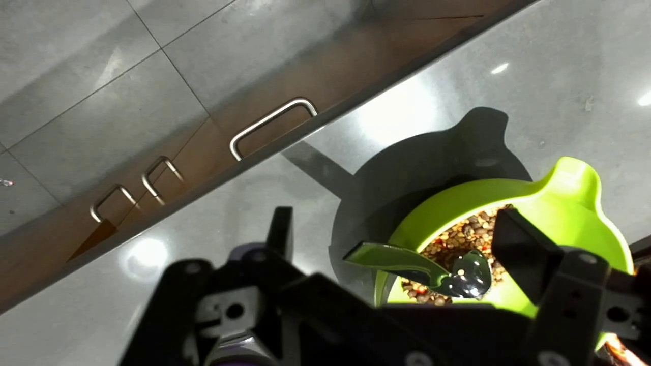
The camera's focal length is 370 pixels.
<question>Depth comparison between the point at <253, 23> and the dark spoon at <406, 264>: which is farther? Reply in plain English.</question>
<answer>Of the point at <253, 23> and the dark spoon at <406, 264>, the more distant from the viewpoint is the point at <253, 23>.</answer>
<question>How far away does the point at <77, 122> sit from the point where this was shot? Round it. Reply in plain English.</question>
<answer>Measured from the camera, the point at <77, 122> is 1.12 m away.</answer>
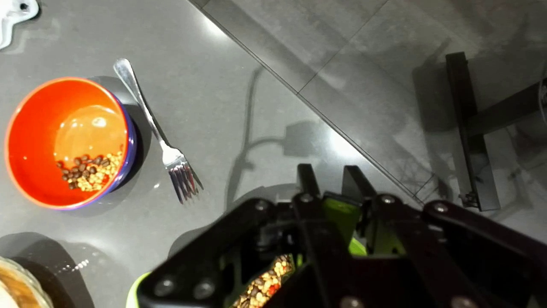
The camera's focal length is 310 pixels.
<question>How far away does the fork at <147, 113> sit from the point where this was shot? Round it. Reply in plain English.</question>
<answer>Measured from the camera, the fork at <147, 113> is 0.37 m away.</answer>
